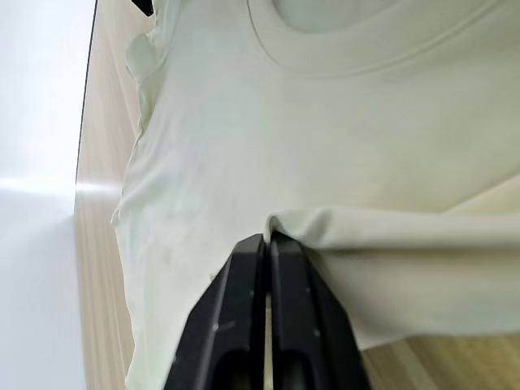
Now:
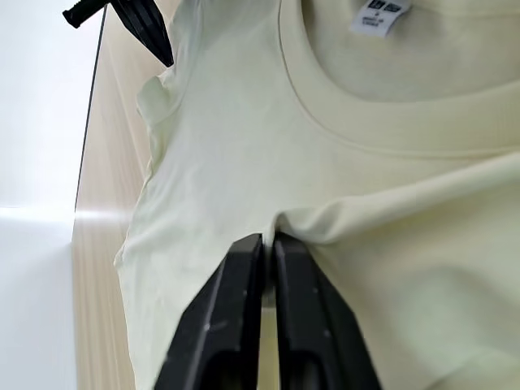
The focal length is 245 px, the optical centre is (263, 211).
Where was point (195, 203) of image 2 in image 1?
[177, 152]
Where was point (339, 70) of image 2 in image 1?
[291, 14]
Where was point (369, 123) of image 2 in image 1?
[309, 58]
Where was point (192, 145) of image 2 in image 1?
[175, 99]
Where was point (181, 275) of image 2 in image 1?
[167, 218]
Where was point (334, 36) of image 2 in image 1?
out of view
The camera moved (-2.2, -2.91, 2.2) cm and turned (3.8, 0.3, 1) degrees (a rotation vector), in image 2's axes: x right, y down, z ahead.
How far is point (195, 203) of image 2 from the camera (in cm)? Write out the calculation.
Match in image 1: (177, 152)
Lens distortion: small
Without the rotation = (177, 152) rotated by (-3.8, -0.3, -1) degrees = (176, 170)
Disparity in y = 170 - 203 = -33 px
Pixels from centre = 170 - 211 = -41 px
Depth = (focal length * move down - pixels from centre * move ahead) / disparity = (245 * (-2.91) - (-41) * 2.2) / (-33) = (-712.95 - (-90.2)) / (-33) = -622.75 / (-33) = 18.9 cm
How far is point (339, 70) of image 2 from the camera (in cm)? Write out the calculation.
Match in image 1: (291, 14)
Lens distortion: small
Without the rotation = (291, 14) rotated by (-3.8, -0.3, -1) degrees = (285, 39)
Disparity in x = 285 - 339 = -54 px
Pixels from centre = 285 - 263 = 22 px
Depth = (focal length * move right - pixels from centre * move ahead) / disparity = (245 * (-2.2) - 22 * 2.2) / (-54) = (-539 - 48.4) / (-54) = -587.4 / (-54) = 10.9 cm
